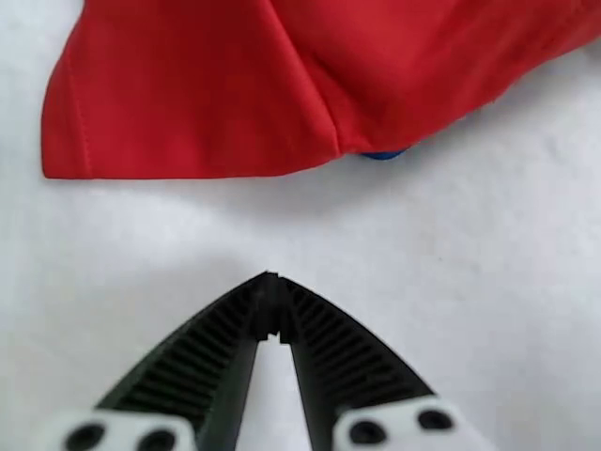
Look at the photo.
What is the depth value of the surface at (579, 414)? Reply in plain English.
The distance between the lens and the surface at (579, 414) is 14.2 cm.
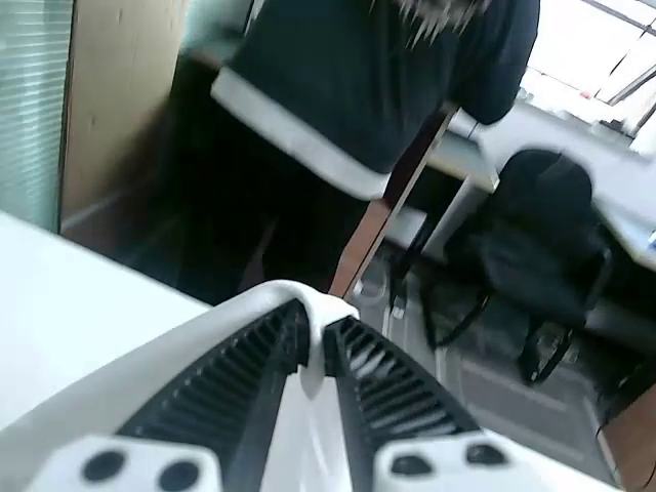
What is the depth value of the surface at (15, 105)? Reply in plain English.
The distance between the lens and the surface at (15, 105) is 104.6 cm.
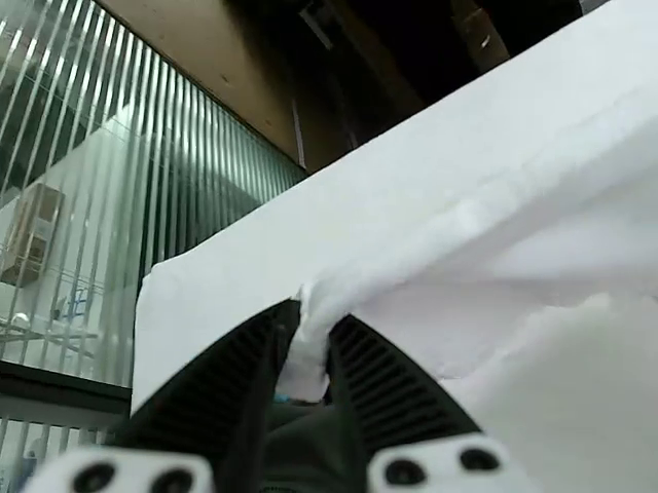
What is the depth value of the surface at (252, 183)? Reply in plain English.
The distance between the lens and the surface at (252, 183) is 121.0 cm.
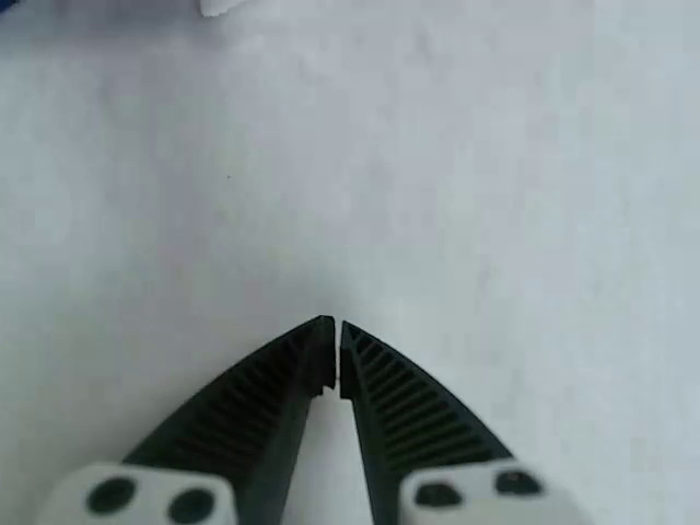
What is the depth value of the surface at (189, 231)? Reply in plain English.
The distance between the lens and the surface at (189, 231) is 14.7 cm.
